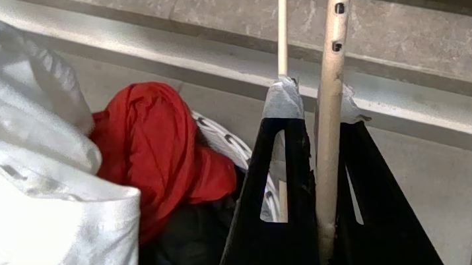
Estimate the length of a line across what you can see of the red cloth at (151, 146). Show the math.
True size ≈ 13.4 cm
Opposite edges: (118, 94), (185, 200)
Apparent size = sqrt((185 - 118)^2 + (200 - 94)^2) = 125 px
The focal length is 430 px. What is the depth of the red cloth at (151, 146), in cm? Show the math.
Depth = focal length * true size / apparent size = 430 * 13.4 / 125 = 46.1 cm
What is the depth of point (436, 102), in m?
0.657
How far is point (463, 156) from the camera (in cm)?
74.8
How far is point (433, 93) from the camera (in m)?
0.637
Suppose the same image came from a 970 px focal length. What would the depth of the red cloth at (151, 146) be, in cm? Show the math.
Depth = focal length * true size / apparent size = 970 * 13.4 / 125 = 104.0 cm
